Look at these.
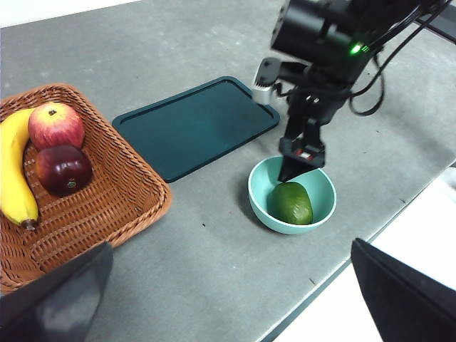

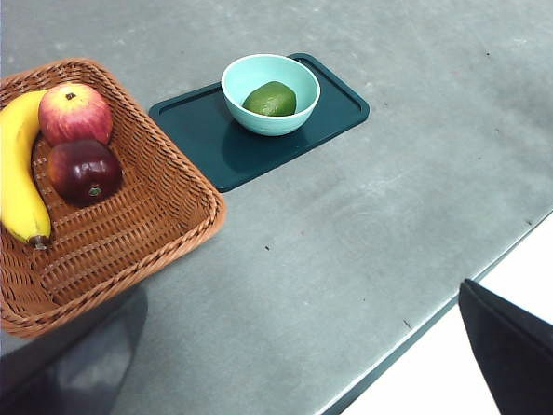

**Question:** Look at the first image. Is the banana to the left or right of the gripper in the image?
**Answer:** left

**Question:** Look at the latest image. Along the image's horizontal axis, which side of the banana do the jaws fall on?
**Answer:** right

